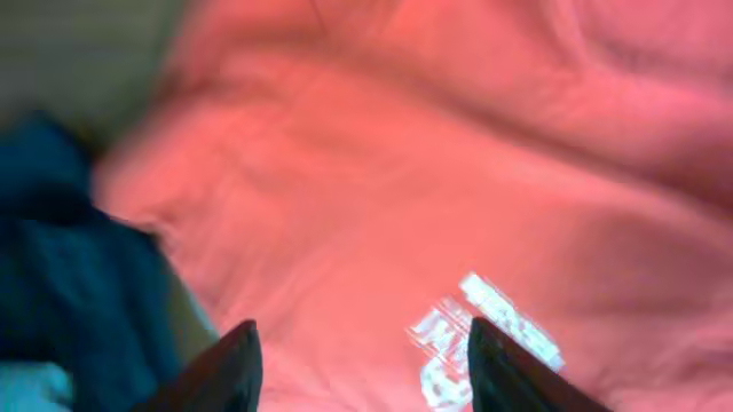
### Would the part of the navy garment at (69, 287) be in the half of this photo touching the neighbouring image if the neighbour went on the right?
no

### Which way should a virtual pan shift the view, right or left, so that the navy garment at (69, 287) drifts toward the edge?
right

